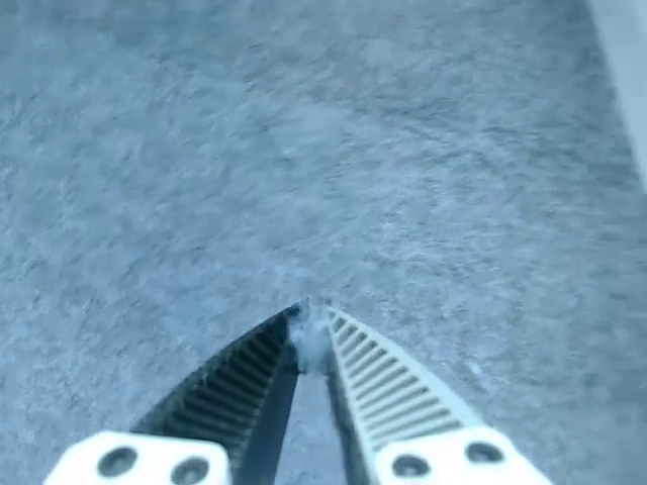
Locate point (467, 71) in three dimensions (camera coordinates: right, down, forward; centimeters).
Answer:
(6.6, -7.8, 21.0)

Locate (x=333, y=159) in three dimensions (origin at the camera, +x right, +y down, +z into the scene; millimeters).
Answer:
(5, -40, 223)

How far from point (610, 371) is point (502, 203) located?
8.1cm

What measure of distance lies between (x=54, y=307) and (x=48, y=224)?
0.047m

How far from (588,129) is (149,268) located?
0.220m

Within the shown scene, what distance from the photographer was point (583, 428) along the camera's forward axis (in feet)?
0.617

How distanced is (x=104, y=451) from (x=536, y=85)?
0.689 ft

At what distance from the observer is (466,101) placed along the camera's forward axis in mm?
209

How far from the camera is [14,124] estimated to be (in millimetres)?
271

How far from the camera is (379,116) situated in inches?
8.61

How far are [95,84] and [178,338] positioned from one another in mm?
152

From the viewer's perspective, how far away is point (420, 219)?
0.690 ft

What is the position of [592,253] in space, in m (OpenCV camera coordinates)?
(0.113, 0.005, 0.192)

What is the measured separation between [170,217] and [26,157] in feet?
0.336

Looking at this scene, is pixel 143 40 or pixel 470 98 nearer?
pixel 470 98

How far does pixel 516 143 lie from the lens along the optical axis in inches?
7.99

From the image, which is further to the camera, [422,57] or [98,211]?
[98,211]

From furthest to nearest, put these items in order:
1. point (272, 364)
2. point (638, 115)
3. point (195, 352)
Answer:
point (195, 352), point (638, 115), point (272, 364)

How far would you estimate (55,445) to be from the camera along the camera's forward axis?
0.807ft

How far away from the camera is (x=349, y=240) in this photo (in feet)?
0.714

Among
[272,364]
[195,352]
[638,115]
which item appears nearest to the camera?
[272,364]

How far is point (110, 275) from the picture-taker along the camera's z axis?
0.248 m

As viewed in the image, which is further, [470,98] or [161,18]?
[161,18]
